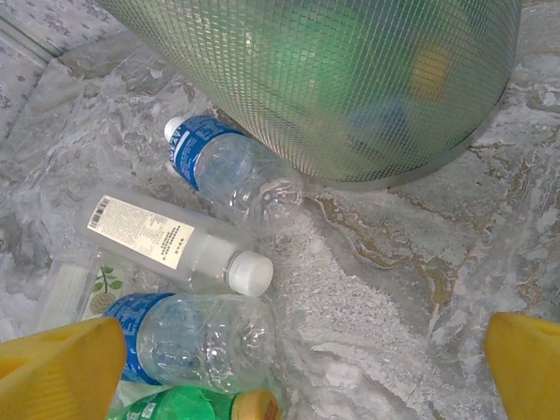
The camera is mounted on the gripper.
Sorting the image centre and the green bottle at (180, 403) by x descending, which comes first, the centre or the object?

The centre.

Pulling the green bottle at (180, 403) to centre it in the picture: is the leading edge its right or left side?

Right.

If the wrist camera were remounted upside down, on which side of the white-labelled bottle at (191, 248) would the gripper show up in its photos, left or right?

Left.

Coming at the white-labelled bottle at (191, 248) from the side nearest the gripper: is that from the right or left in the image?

Right.

